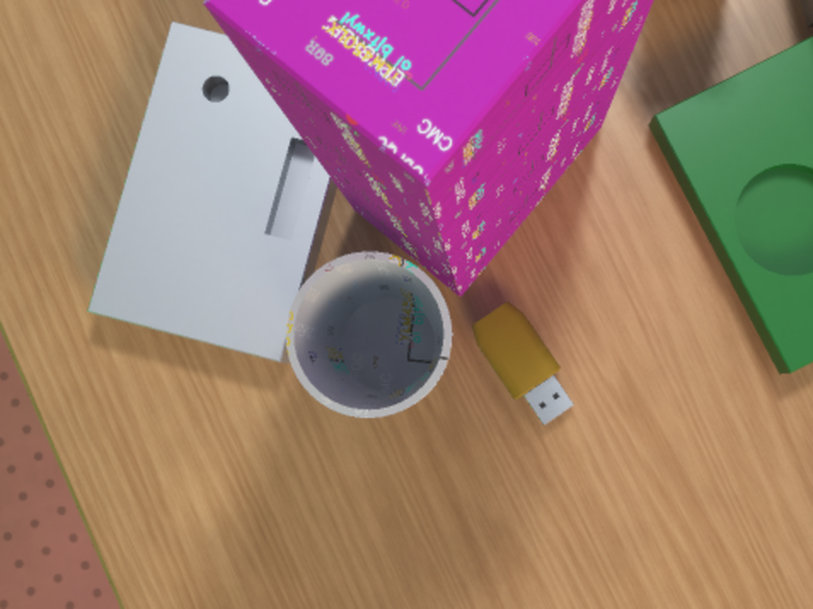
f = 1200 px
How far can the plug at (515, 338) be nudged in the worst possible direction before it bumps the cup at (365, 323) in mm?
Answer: about 10 millimeters
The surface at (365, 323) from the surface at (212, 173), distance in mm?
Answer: about 70 millimeters
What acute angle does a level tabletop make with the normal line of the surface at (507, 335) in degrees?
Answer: about 90 degrees
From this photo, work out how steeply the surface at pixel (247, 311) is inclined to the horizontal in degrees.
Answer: about 0 degrees
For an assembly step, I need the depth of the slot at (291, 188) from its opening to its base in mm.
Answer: about 9 millimeters
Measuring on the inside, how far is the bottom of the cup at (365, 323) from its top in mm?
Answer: about 64 millimeters
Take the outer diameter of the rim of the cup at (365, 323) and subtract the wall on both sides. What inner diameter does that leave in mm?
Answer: about 42 millimeters
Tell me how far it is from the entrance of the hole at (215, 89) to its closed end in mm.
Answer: about 11 millimeters
